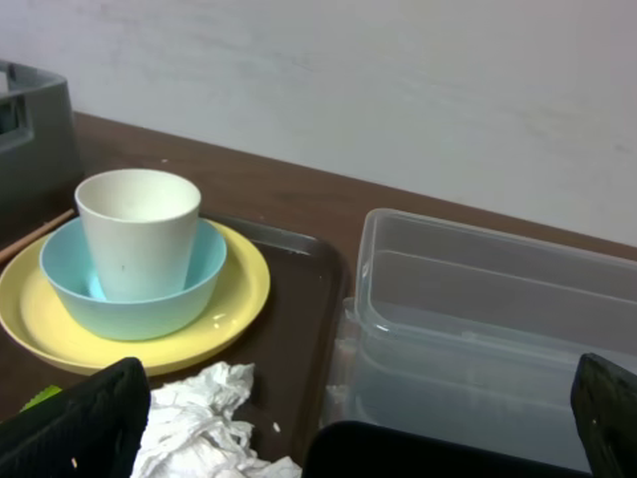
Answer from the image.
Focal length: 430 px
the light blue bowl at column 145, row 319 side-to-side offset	left by 13.4 cm
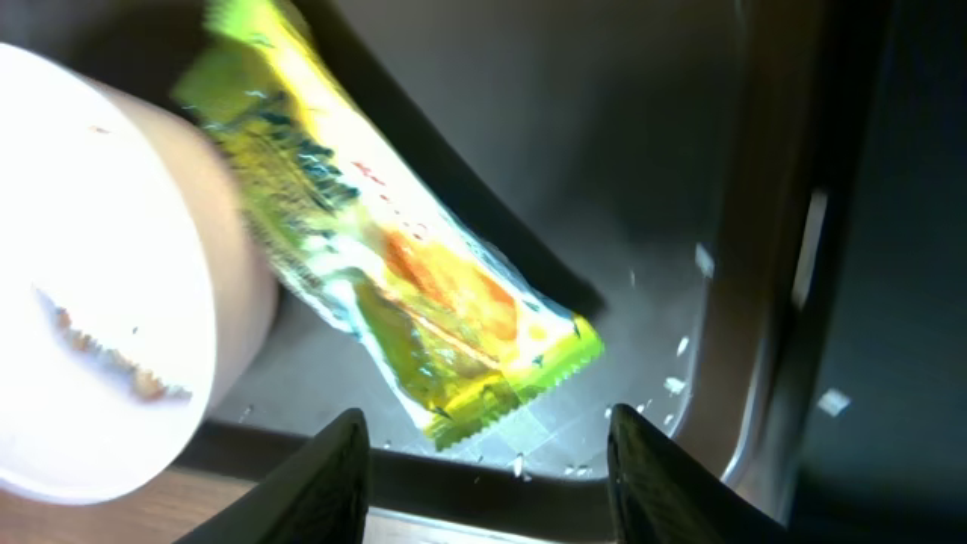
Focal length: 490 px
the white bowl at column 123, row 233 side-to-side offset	left by 11.6 cm
